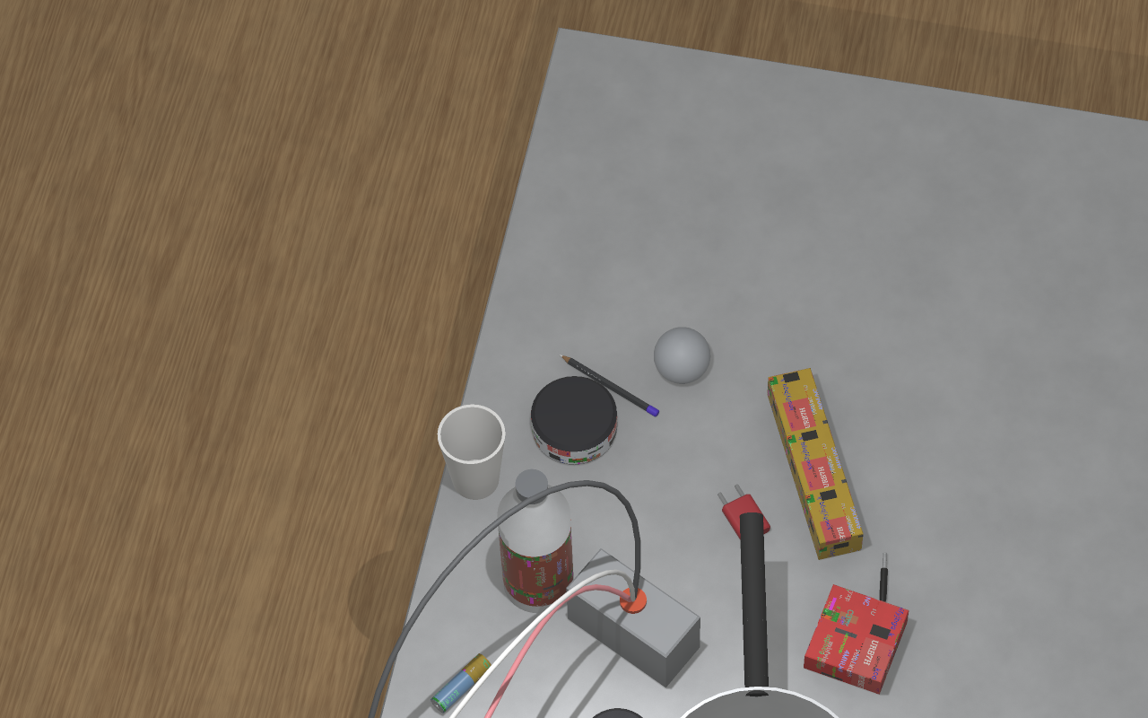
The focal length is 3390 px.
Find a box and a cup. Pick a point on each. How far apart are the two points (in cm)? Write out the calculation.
Box: pixel (856, 639), depth ≈ 320.8 cm
Cup: pixel (473, 449), depth ≈ 332.8 cm
Difference in the image plane ≈ 40.7 cm
Depth difference = 332.8 − 320.8 = 12.0 cm
Total distance = √(difference in the image plane² + depth difference²) = √(40.7² + 12.0²) = 42.4 cm
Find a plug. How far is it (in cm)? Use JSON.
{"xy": [883, 579], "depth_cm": 326.3}
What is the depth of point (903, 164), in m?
3.510
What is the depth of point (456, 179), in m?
4.396
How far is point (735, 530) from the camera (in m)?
3.291
